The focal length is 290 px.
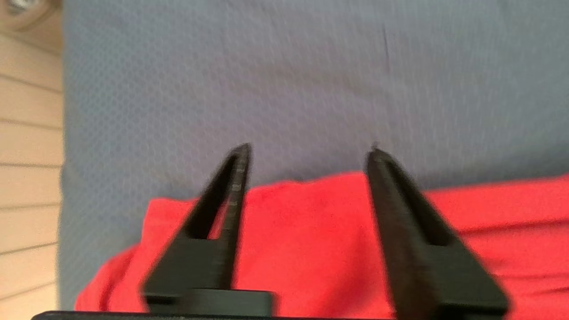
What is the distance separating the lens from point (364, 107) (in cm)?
18.4

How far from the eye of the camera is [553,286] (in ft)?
0.45

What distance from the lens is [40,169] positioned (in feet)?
2.88

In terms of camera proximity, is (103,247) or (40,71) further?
(40,71)

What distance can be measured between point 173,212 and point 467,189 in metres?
0.19

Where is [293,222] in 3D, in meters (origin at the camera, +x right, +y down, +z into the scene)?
(0.005, 0.037, 0.182)

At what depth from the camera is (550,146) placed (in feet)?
0.51

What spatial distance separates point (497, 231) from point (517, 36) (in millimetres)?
110

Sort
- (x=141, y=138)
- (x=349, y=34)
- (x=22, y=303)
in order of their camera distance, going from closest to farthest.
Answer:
(x=349, y=34), (x=141, y=138), (x=22, y=303)

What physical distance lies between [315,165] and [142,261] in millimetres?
139

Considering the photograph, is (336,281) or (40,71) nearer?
(336,281)

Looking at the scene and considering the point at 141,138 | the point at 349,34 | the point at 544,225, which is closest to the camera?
the point at 544,225

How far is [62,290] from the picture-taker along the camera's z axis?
28.4 centimetres

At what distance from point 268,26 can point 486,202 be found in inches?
6.94

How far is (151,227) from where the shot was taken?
21.3cm

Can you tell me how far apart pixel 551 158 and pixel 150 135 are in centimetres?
26.4

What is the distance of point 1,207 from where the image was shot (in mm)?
783

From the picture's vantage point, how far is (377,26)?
18.3 centimetres

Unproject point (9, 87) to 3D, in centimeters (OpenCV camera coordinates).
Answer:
(-77.2, -21.4, 80.1)

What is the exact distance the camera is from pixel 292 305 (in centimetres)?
17.8

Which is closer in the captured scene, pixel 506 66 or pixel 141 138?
pixel 506 66

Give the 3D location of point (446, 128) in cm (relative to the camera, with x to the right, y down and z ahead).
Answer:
(9.3, -2.1, 16.8)
